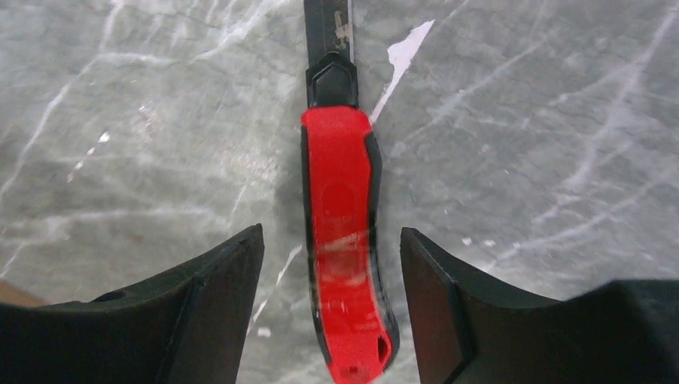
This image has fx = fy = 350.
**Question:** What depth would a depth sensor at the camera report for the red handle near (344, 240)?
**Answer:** approximately 14.5 centimetres

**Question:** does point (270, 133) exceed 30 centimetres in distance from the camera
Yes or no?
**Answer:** no

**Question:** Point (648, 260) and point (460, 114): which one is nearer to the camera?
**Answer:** point (460, 114)

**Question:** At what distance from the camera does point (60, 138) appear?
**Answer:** approximately 15.5 centimetres

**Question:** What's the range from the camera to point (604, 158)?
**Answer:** approximately 14.7 centimetres

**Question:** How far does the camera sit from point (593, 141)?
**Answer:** approximately 14.5 centimetres

